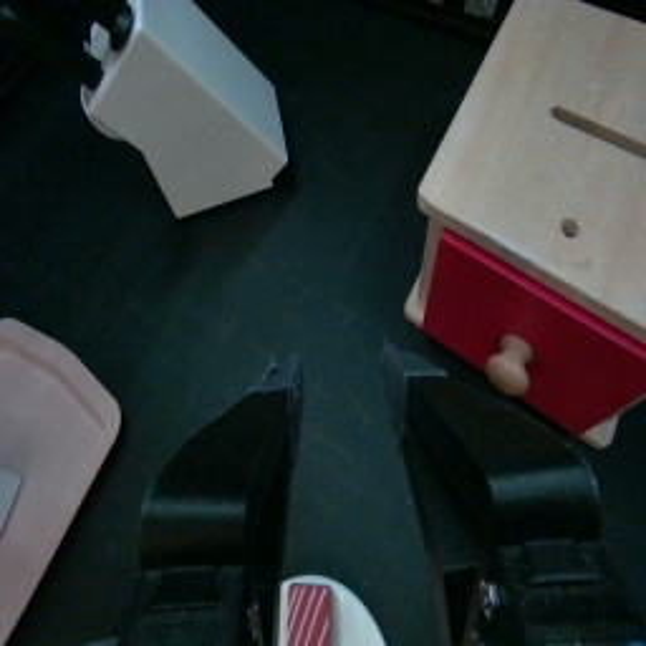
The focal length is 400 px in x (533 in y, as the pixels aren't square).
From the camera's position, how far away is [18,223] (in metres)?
0.383

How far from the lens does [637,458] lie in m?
0.246

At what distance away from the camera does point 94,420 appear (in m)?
0.298

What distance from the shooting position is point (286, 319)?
0.305 metres

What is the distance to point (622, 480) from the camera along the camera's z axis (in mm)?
244

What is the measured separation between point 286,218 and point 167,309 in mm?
113

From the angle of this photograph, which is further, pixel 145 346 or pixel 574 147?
pixel 145 346

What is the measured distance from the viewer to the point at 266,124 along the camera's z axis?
327 mm

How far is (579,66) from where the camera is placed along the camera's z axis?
0.210 metres

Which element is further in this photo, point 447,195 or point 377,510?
point 377,510

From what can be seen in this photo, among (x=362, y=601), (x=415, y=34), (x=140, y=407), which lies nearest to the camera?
(x=362, y=601)

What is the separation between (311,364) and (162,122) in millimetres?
172

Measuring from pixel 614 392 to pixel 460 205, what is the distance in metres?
0.105

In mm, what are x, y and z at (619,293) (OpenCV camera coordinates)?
(126, -10, 166)

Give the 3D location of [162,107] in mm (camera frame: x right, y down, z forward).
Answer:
(-114, -116, 282)

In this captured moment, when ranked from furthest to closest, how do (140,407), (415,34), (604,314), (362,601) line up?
(415,34) > (140,407) > (362,601) > (604,314)

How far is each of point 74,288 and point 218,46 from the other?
200 millimetres

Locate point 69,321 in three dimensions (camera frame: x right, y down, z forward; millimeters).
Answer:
(-216, -2, 335)

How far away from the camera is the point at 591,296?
0.167m

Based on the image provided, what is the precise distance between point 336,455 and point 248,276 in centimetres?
13.2

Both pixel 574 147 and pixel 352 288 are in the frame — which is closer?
pixel 574 147

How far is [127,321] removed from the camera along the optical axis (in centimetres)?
32.7

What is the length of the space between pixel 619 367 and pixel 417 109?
0.241 metres
